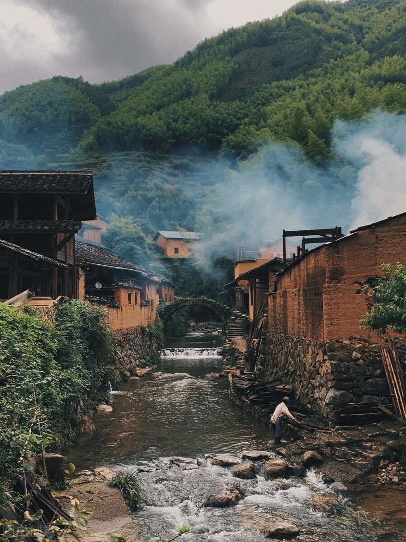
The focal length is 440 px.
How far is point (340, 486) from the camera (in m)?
9.46
